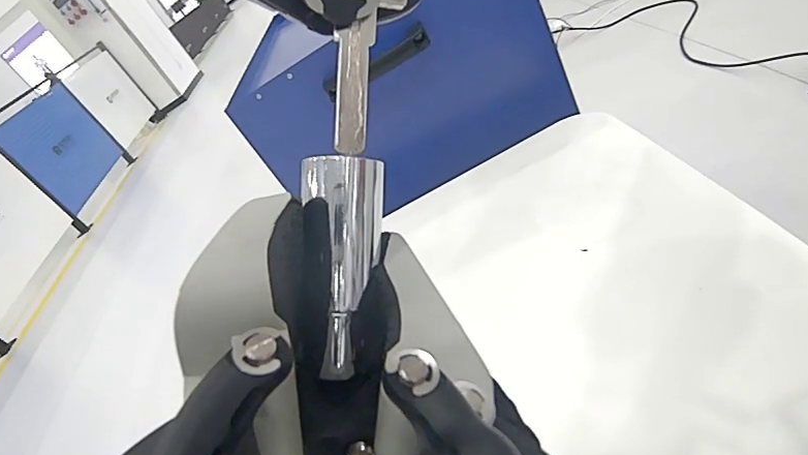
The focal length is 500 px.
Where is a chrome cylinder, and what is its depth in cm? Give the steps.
Position in the image: (343, 181)
Edges: (342, 155), (342, 378)
Apparent size = 378 - 155 = 223 px
Physical size: about 4.8 cm
Depth = focal length * physical size / apparent size = 500 * 4.8 / 223 = 10.8 cm
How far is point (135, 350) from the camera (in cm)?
215.3
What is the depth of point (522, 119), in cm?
64.9
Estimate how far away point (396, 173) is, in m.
0.69
